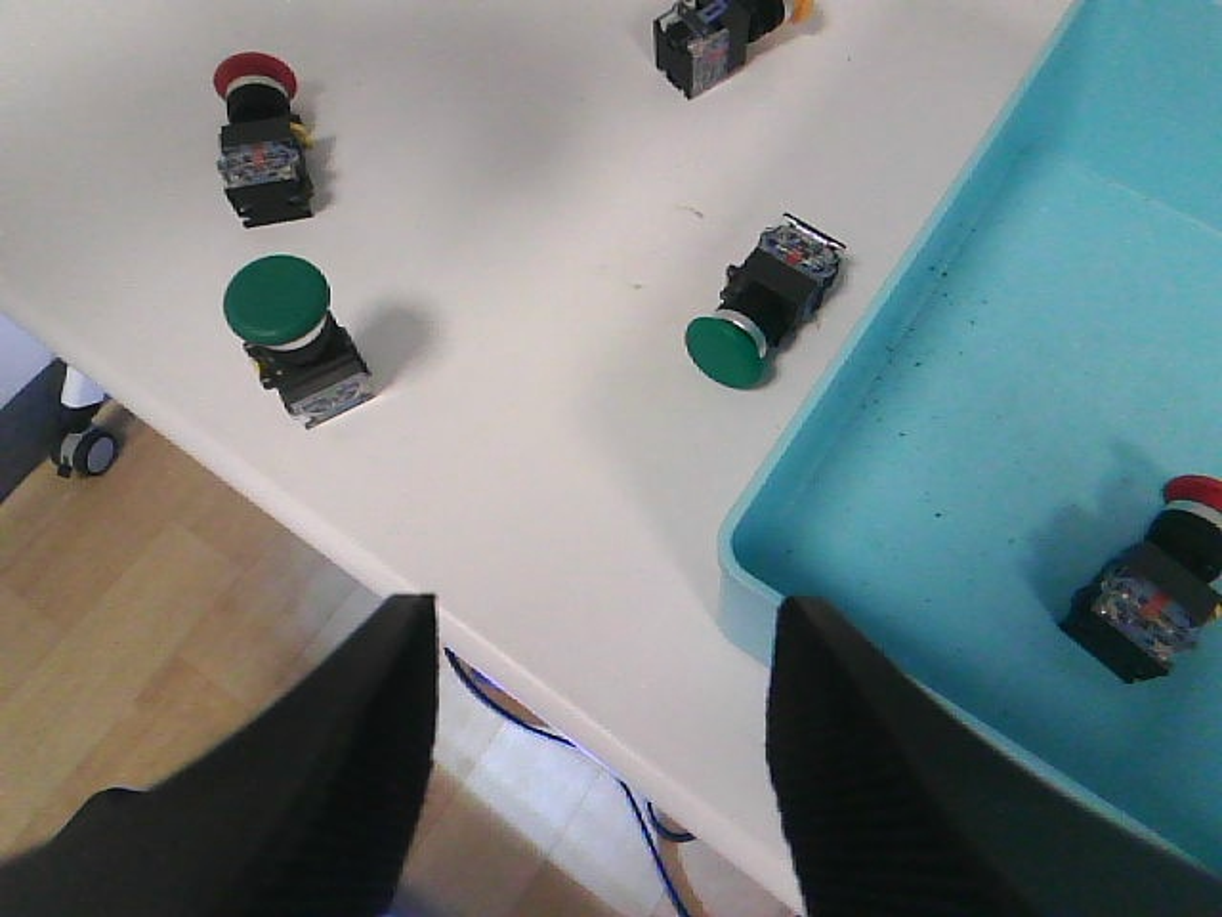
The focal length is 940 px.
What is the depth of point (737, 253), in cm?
44.6
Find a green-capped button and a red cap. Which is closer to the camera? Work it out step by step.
Green-capped button: at (277, 297), depth ≈ 34.3 cm
Red cap: at (252, 62), depth ≈ 44.8 cm
Depths: 34.3 < 44.8
Answer: green-capped button
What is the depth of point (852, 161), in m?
0.47
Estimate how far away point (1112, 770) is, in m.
0.35
